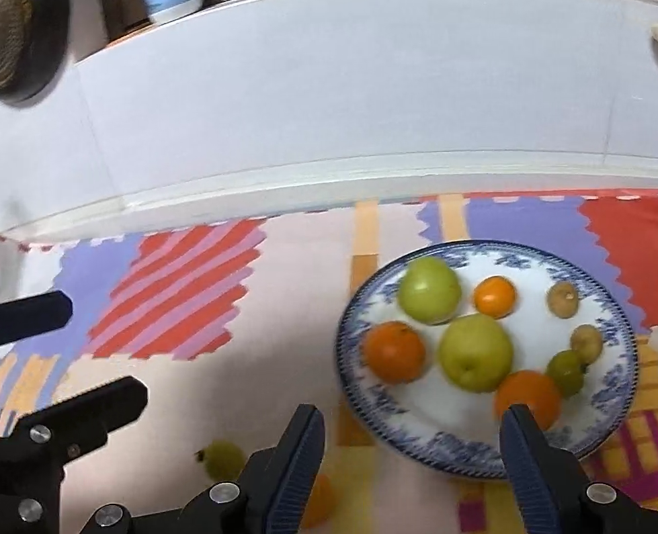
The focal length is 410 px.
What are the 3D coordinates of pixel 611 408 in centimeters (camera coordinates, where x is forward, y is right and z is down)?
(20.2, 17.3, 8.7)

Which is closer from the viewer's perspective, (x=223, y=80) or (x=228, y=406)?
(x=228, y=406)

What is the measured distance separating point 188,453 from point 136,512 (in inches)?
2.34

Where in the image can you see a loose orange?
[317,502]

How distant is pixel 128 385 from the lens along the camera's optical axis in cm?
13.4

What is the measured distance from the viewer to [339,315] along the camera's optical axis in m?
0.334

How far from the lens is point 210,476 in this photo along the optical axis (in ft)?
0.746

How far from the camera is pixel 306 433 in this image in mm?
102

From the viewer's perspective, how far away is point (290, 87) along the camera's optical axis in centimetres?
39.0

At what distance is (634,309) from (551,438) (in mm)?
157

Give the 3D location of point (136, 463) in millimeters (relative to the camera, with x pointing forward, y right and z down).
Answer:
(255, -148, 136)

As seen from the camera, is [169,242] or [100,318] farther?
[169,242]

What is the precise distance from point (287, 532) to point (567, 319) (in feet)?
0.907

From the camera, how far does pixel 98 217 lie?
0.506 meters

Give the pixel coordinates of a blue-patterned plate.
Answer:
(618, 398)

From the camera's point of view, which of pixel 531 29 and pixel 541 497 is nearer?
pixel 541 497

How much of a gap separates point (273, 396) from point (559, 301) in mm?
222

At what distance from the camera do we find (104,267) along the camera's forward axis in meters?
0.468

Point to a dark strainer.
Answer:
[7, 22]

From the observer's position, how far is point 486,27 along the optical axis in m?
0.320
